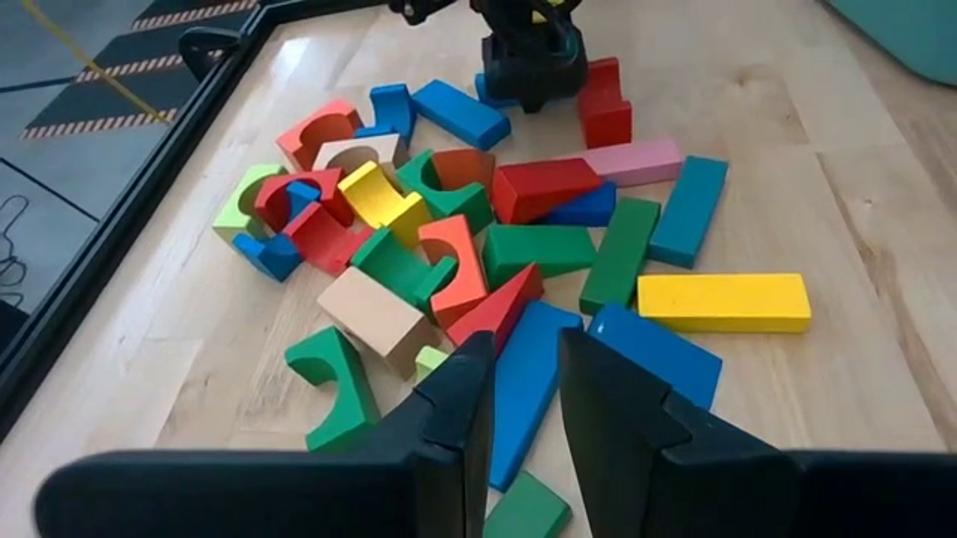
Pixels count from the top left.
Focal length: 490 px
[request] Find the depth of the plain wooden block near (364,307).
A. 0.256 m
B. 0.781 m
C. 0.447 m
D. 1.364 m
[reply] A
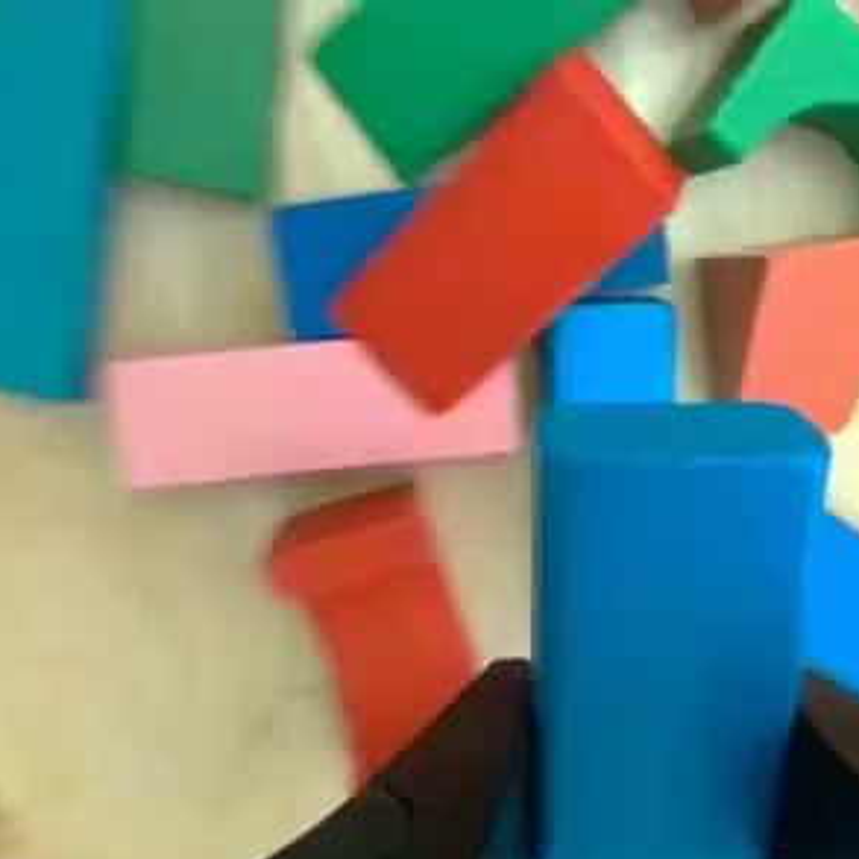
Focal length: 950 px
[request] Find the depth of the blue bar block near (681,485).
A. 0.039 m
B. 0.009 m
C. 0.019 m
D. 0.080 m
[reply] D
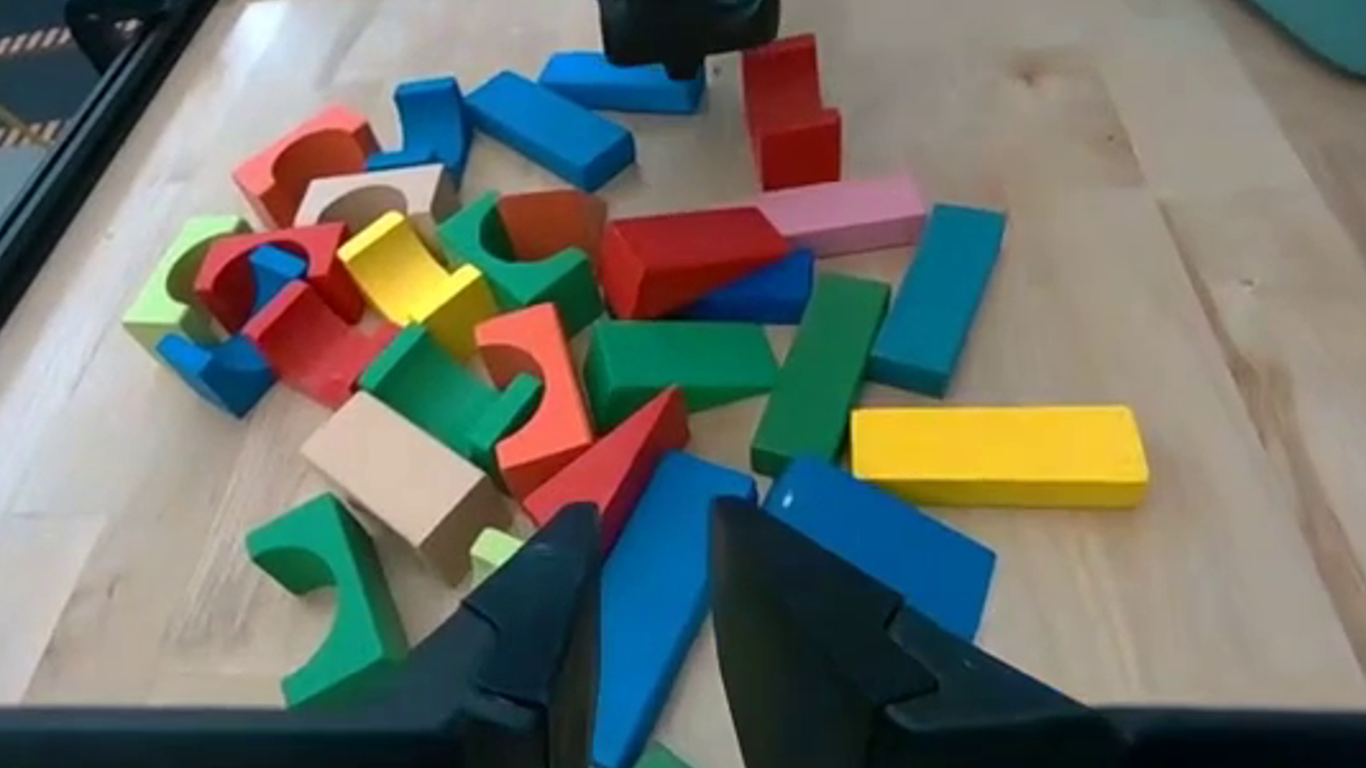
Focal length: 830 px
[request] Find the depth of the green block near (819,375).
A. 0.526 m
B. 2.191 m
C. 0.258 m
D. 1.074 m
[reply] C
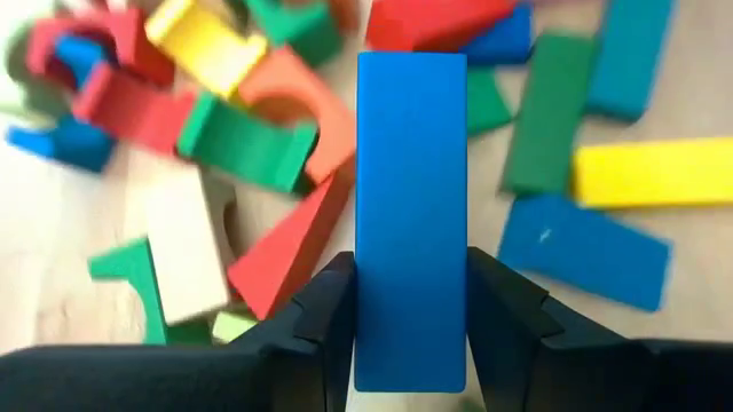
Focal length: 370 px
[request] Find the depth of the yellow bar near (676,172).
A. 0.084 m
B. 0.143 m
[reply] B
